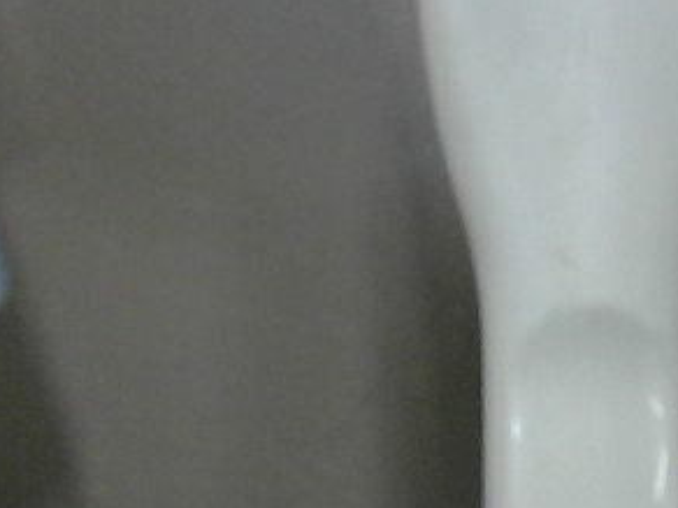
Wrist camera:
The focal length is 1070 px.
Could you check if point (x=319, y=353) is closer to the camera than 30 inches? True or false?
True.
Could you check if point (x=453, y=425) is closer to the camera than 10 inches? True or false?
False.
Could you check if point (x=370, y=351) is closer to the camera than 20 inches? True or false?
True.
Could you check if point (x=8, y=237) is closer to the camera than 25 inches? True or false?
True.
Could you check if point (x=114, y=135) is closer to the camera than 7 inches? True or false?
False.
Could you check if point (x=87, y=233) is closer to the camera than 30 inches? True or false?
True.
